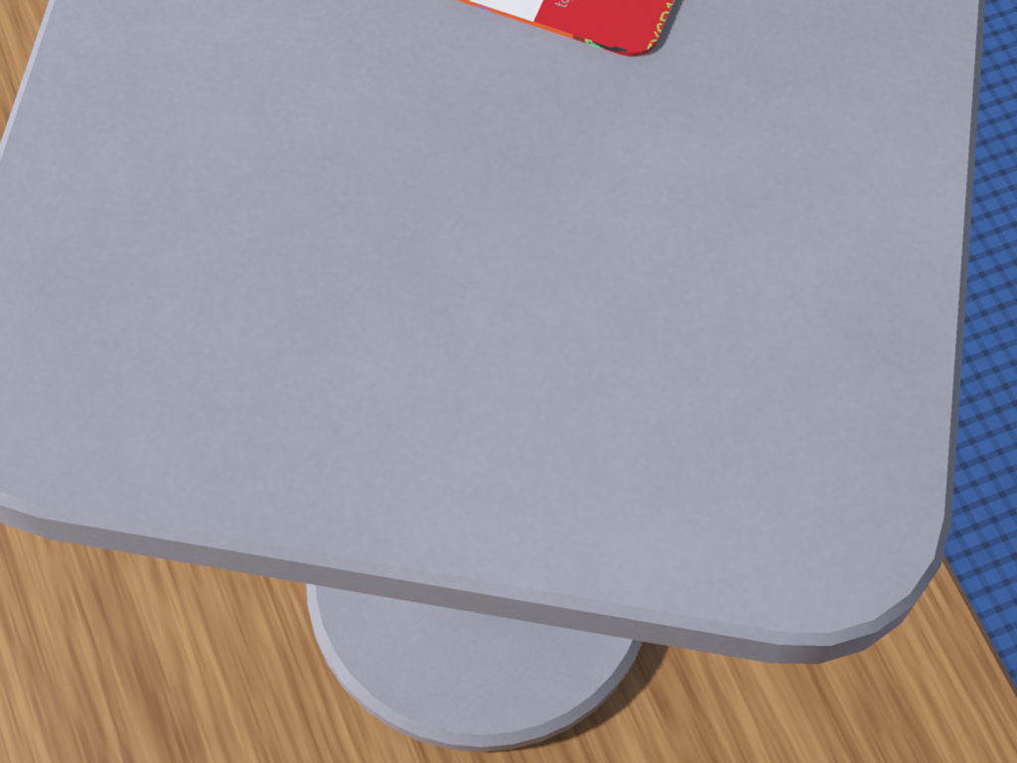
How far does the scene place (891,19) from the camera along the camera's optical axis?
8.59 inches

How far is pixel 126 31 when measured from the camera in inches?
8.38

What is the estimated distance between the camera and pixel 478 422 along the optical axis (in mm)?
193

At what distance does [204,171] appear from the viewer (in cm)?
20.5

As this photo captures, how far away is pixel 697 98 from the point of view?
0.212 meters

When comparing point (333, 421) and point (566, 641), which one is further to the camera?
point (566, 641)

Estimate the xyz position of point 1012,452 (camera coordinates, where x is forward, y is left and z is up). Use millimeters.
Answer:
(1258, -339, -48)

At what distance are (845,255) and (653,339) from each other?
0.024m

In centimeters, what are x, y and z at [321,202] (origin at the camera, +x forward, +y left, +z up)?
(20.4, 2.0, 2.0)

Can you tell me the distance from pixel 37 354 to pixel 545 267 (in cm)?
5.4

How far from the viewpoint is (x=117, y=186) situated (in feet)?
0.669

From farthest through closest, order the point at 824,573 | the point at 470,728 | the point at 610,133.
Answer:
the point at 470,728
the point at 610,133
the point at 824,573

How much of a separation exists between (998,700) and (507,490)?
244mm

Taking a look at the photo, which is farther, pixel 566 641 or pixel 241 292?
pixel 566 641

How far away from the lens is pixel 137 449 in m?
0.190

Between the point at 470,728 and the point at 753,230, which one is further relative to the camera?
the point at 470,728

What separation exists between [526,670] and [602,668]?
0.016 m

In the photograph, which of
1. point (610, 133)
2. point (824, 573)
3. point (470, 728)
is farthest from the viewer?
point (470, 728)

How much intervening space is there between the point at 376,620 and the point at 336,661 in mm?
12

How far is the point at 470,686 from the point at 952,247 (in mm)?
209

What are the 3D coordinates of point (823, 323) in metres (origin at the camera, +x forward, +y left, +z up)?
(0.200, -0.034, 0.006)

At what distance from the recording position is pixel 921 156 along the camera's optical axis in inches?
8.26

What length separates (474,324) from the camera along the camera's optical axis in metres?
0.198
